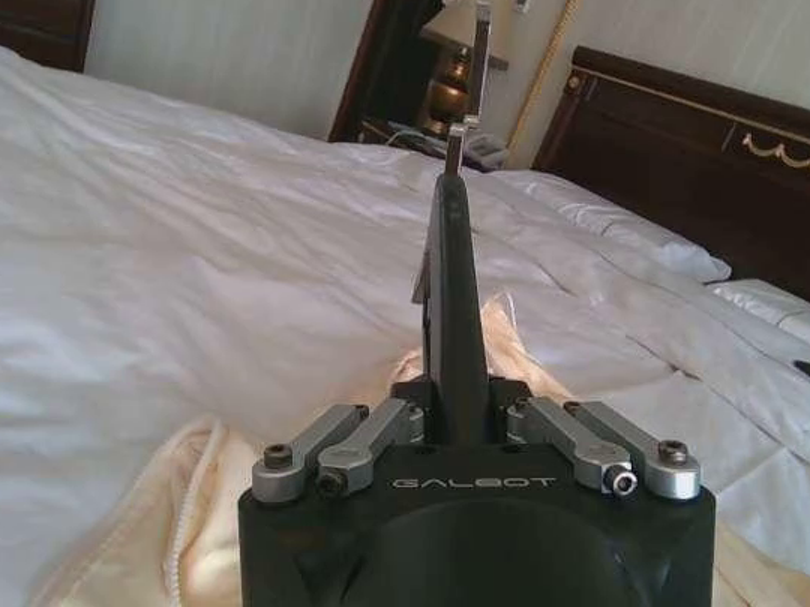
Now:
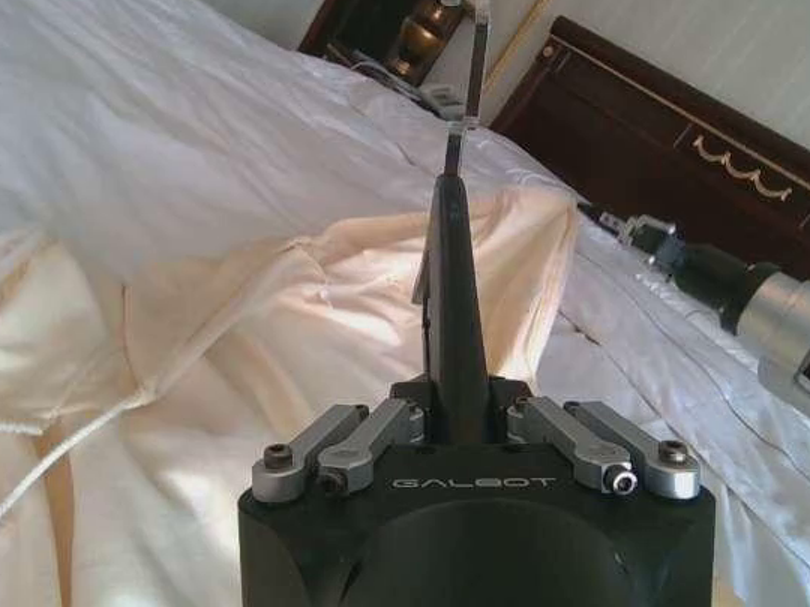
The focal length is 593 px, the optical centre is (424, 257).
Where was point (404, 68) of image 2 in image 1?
[437, 127]
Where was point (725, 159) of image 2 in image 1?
[779, 151]
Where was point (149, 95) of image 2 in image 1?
[239, 239]
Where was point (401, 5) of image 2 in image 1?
[422, 70]
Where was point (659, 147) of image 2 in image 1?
[707, 153]
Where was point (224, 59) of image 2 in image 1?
[285, 176]
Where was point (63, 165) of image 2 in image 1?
[197, 337]
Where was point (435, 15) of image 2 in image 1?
[457, 72]
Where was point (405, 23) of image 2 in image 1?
[430, 86]
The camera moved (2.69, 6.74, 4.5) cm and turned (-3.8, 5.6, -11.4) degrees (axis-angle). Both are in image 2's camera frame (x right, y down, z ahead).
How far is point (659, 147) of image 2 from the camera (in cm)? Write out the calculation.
Same point in image 1: (707, 153)
Lens distortion: small
Corrected for the turn = (707, 153) rotated by (3.8, -5.6, 11.4) degrees = (660, 168)
Parallax in y = 168 - 147 = 21 px
Pixels from centre = 168 - 257 = -89 px
Depth = (focal length * move down - pixels from centre * move ahead) / parallax = (593 * 6.74 - (-89) * 4.5) / 21 = (3996.82 - (-400.5)) / 21 = 4397.32 / 21 = 209.4 cm
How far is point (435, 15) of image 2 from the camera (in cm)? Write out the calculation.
Same point in image 1: (457, 72)
Lens distortion: small
Corrected for the turn = (457, 72) rotated by (3.8, -5.6, 11.4) degrees = (440, 34)
Parallax in y = 34 - 15 = 19 px
Pixels from centre = 34 - 257 = -223 px
Depth = (focal length * move down - pixels from centre * move ahead) / parallax = (593 * 6.74 - (-223) * 4.5) / 19 = (3996.82 - (-1003.5)) / 19 = 5000.32 / 19 = 263.2 cm
